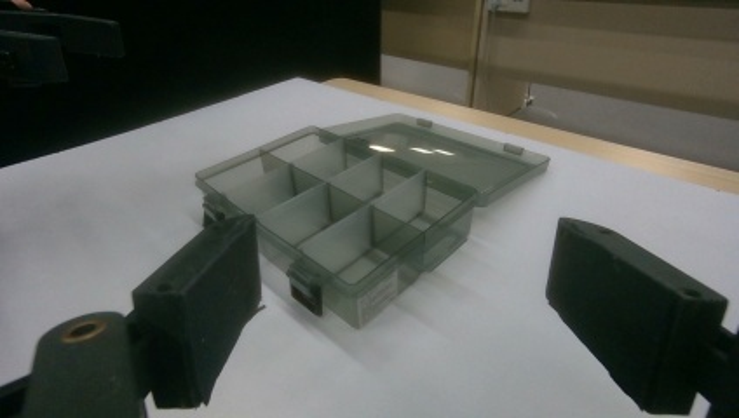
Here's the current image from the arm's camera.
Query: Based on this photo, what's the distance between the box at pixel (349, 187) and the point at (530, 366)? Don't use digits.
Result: nineteen centimetres
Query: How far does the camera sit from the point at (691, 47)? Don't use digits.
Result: one hundred thirty-two centimetres
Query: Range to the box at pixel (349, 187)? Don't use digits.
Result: thirty-two centimetres
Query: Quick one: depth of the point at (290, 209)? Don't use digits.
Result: twenty-eight centimetres
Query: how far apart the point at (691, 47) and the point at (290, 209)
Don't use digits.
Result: one hundred sixty-eight centimetres
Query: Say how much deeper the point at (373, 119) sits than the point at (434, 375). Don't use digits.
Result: twenty-six centimetres
